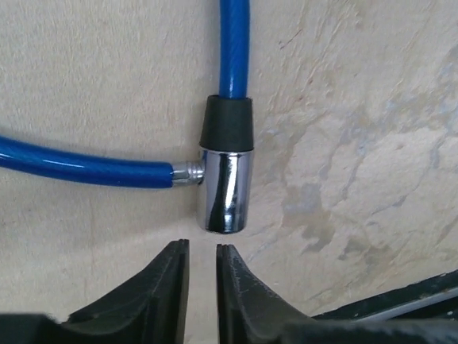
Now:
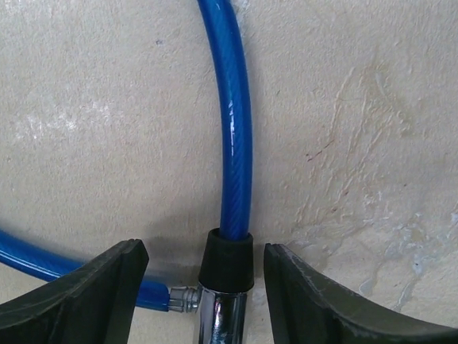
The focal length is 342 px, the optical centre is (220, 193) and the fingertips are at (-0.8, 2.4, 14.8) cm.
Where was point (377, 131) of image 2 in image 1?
[337, 22]
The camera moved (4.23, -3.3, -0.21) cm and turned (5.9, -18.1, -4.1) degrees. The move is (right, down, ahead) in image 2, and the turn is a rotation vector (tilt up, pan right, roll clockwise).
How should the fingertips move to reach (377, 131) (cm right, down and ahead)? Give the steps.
Same point in image 1: (337, 22)
Lens distortion: small
Without the rotation = (337, 22) rotated by (-5.9, 18.1, 4.1) degrees = (481, 51)
Parallax in x = 481 - 377 = 104 px
Pixels from centre = 481 - 220 = 261 px
Depth = (focal length * move right - pixels from centre * move ahead) / parallax = (342 * 4.23 - 261 * (-0.21)) / 104 = (1446.66 - (-54.81)) / 104 = 1501.47 / 104 = 14.4 cm
Right of the camera = (x - centre x) * depth / focal length = (377 - 220) * 14.4 / 342 = 6.6 cm
Down from the camera = (y - centre y) * depth / focal length = (131 - 193) * 14.4 / 342 = -2.6 cm
From the fingertips = (right, down, depth) - fingertips = (6.6, -2.6, 14.4) - (-0.8, 2.4, 14.8) = (7.4, -5.0, -0.4) cm
Would the fingertips close on that exact spot? no
